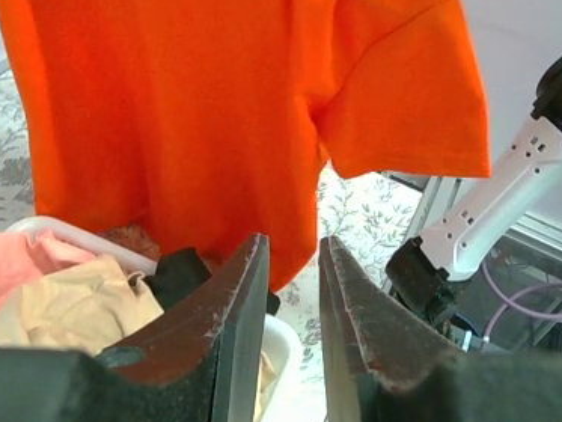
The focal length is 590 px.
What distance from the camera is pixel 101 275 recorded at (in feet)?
1.984

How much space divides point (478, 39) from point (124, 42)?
20.08 inches

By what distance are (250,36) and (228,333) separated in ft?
1.312

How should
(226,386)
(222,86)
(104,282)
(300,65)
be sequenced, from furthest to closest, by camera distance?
(104,282)
(222,86)
(300,65)
(226,386)

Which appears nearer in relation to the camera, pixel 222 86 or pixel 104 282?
pixel 222 86

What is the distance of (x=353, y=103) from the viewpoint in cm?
45.7

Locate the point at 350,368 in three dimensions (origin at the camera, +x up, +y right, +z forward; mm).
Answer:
(-19, 8, 71)

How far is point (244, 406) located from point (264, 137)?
1.410ft

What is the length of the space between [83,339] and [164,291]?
86 mm

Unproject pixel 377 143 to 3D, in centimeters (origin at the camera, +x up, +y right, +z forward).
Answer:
(5.4, 7.8, 46.7)

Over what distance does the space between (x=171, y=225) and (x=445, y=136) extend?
347 mm

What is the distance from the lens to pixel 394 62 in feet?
1.375

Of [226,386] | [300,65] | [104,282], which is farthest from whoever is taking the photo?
[104,282]

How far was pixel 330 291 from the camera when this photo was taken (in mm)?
108

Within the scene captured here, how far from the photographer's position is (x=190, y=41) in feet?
1.579

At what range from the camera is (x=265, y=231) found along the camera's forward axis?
0.605 meters

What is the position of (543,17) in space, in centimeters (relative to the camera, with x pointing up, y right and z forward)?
(25.6, 34.6, 74.2)

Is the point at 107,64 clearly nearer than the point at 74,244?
Yes

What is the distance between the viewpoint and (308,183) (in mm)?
528

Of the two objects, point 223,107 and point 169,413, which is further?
point 223,107

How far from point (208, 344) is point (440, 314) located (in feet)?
2.019

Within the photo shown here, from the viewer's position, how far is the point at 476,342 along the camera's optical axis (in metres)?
0.768

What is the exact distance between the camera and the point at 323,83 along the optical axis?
0.454 meters
